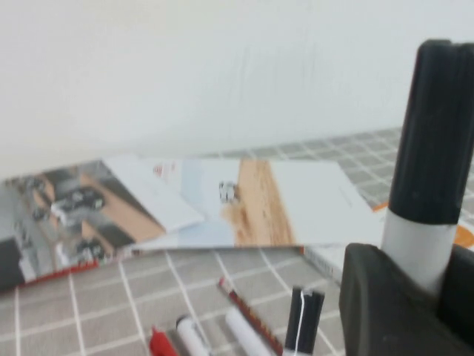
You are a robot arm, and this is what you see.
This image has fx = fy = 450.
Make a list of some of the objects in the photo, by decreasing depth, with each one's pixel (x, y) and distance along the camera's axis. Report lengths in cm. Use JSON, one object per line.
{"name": "magazine", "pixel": [77, 216], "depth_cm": 50.4}
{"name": "brown pencil", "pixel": [249, 315], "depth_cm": 40.3}
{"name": "white marker", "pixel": [187, 328], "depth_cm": 37.3}
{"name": "white marker", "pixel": [251, 343], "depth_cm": 36.9}
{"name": "black and white pen", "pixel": [306, 306], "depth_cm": 22.6}
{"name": "white marker", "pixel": [435, 153], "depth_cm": 8.9}

